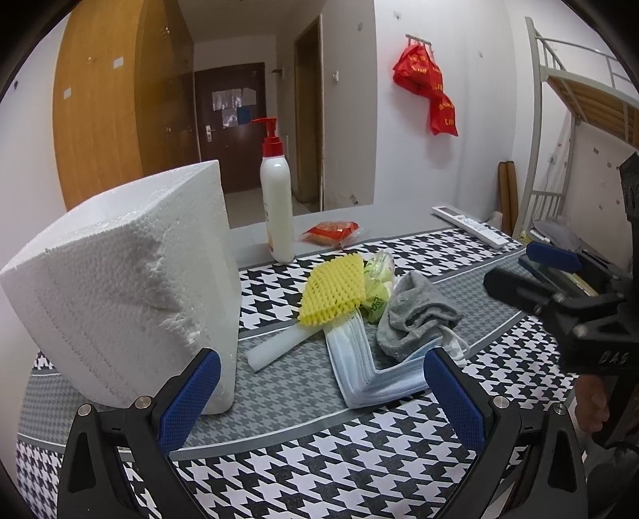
**Question:** The point at (340, 167) is how far from the point at (318, 249)? In m, please.
**Answer:** 1.54 m

**Question:** When you look at this photo, can you tell me which of the two, the point at (340, 167) or the point at (242, 218), is positioned farther away from the camera that took it?
**Answer:** the point at (242, 218)

**Question:** If I'm looking through this camera, how far away is the point at (392, 176)? In m, please.
**Answer:** 1.34 m

**Question:** Which sits in front relative to the camera, the point at (318, 249) or the point at (370, 183)?
**Answer:** the point at (318, 249)

**Question:** camera to the point at (303, 118) distance pls
In m, please.
**Answer:** 2.27 m

